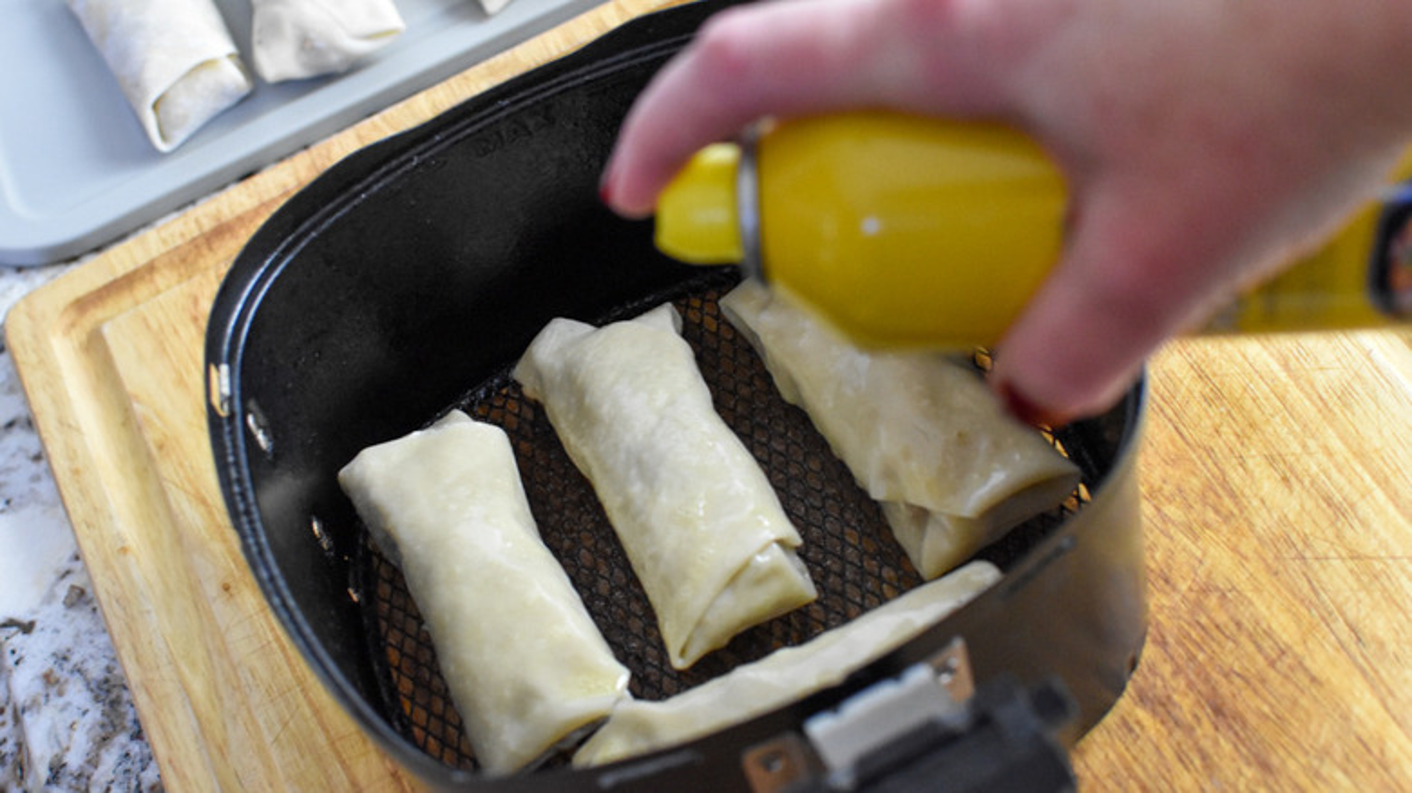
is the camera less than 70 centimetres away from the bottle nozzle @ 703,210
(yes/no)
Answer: yes
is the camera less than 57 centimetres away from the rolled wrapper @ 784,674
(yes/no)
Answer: yes
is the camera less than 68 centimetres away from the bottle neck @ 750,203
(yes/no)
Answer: yes
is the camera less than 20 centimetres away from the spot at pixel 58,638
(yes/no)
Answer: no
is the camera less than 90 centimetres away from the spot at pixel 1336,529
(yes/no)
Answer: yes
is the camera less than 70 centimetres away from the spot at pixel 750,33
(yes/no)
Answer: yes
